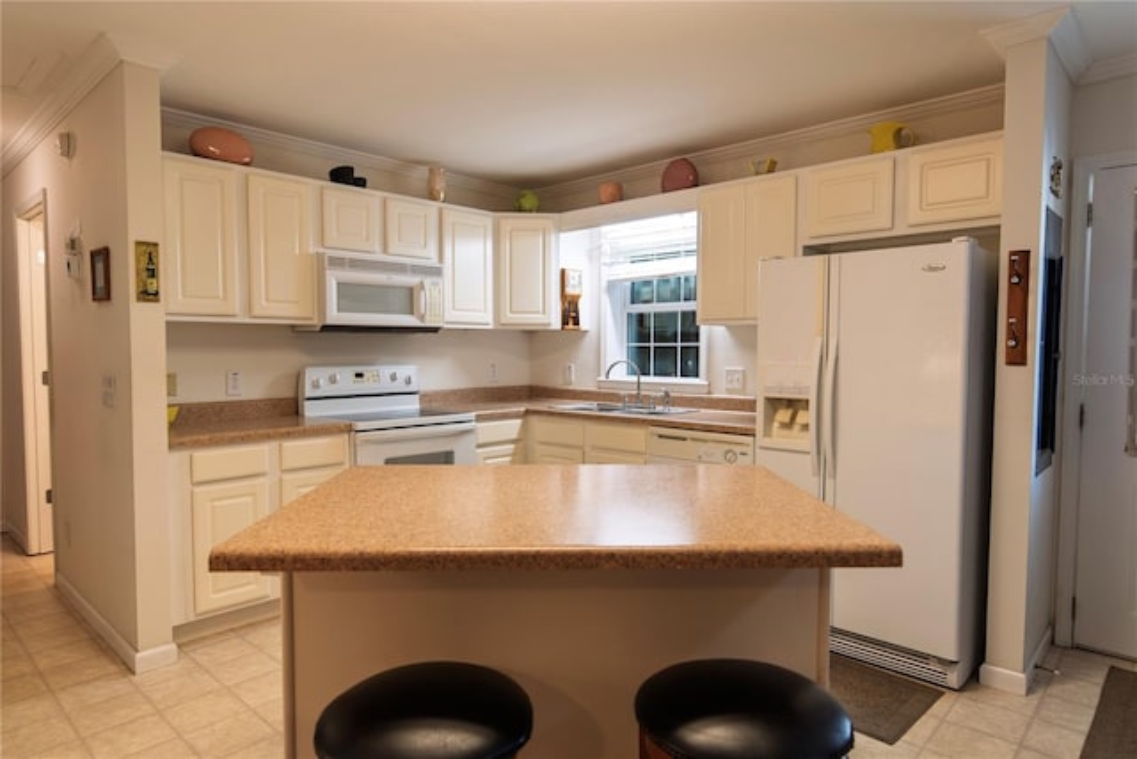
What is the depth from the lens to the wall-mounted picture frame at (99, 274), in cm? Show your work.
Opposite edges: (100, 247), (101, 302)
Physical size across the line of sight ≈ 23.5 cm
Size in the image = √((101 − 100)² + (302 − 247)²) = 55 px
Focal length ≈ 690 px
Depth = focal length × physical size / size in the image = 690 × 23.5 / 55 = 294.8 cm
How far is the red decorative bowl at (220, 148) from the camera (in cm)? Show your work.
Opposite edges: (188, 139), (253, 151)
Physical size across the line of sight ≈ 31.5 cm
Size in the image = √((253 − 188)² + (151 − 139)²) = 66 px
Depth = focal length × physical size / size in the image = 690 × 31.5 / 66 = 329.3 cm
